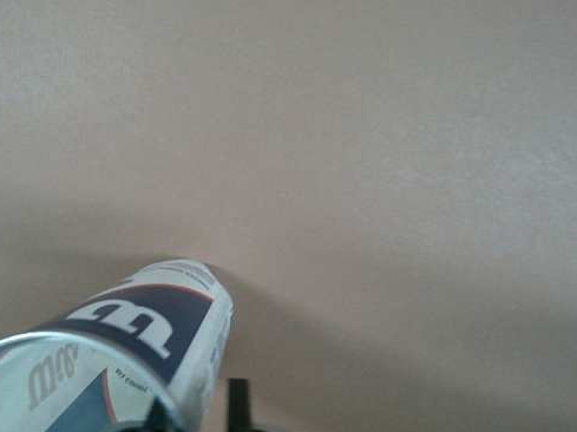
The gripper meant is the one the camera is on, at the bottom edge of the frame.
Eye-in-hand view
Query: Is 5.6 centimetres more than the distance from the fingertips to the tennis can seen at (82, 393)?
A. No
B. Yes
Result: A
